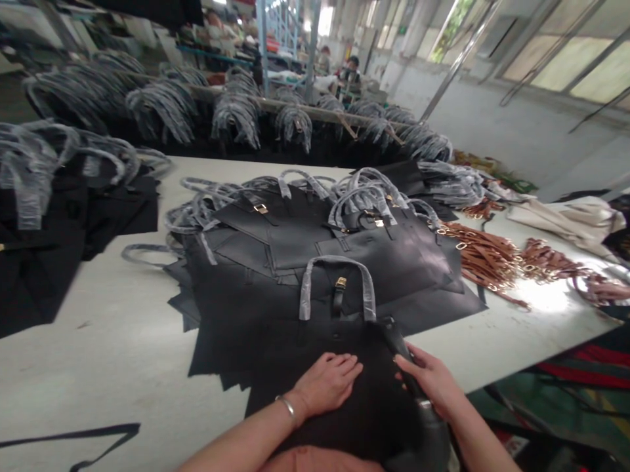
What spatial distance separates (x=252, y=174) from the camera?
121.8 cm

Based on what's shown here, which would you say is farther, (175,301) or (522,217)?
(522,217)

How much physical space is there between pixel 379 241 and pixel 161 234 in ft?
2.08

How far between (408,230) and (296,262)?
1.303 feet

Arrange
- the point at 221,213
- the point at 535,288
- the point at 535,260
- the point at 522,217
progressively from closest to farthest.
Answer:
the point at 221,213 → the point at 535,288 → the point at 535,260 → the point at 522,217

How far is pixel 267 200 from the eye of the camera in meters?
0.68

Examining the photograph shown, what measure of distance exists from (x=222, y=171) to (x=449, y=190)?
1.11 metres

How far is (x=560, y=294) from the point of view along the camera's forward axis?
667 millimetres

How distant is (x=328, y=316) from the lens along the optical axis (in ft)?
1.69

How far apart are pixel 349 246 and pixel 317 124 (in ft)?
4.77

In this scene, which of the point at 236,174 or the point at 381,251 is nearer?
the point at 381,251

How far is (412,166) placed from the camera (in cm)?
92.0

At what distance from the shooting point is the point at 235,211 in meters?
0.62

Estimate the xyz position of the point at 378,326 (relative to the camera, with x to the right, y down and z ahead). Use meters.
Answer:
(0.160, 0.303, 0.494)

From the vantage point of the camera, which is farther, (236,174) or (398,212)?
(236,174)

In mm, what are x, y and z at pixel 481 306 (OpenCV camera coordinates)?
(525, 296, 586)

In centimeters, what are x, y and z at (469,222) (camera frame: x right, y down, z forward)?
(76.2, -8.9, 93.4)

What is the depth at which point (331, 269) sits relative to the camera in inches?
23.35

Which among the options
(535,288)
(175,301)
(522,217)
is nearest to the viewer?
(175,301)

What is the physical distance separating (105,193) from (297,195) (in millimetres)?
537

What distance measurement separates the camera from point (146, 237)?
2.095 feet

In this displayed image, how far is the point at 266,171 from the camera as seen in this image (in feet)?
4.39

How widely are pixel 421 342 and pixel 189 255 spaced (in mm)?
658
